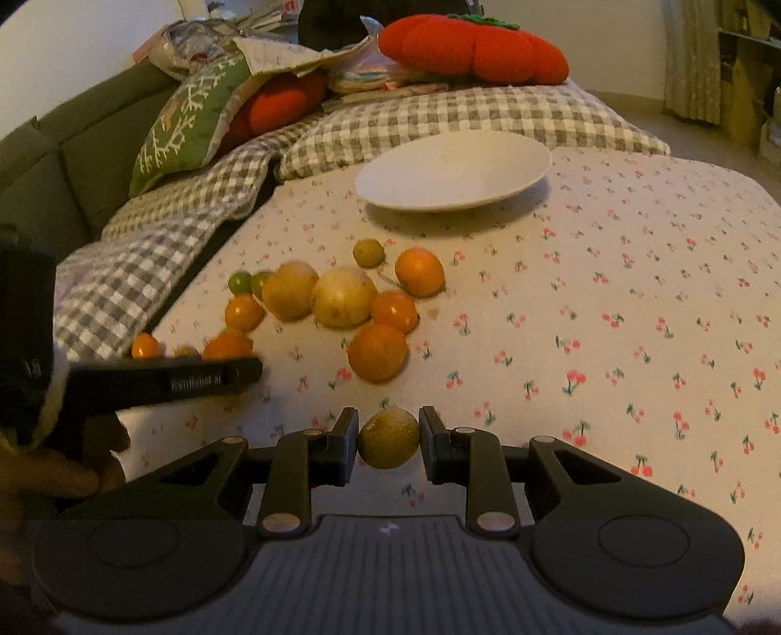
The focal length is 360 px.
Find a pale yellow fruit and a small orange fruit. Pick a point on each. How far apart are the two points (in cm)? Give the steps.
Pale yellow fruit: pixel (288, 287), depth ~ 28.0 cm
Small orange fruit: pixel (419, 269), depth ~ 26.1 cm
Offset in the image plane ~ 10.2 cm
Depth offset = 28.0 - 26.1 = 1.9 cm
Distance = sqrt(offset in the image plane**2 + depth offset**2) = sqrt(10.2**2 + 1.9**2) = 10.4 cm
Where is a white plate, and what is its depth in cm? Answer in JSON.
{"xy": [470, 168], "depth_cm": 39.6}
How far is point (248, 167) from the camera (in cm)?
49.9
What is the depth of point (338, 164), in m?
0.520
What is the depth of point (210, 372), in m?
0.164
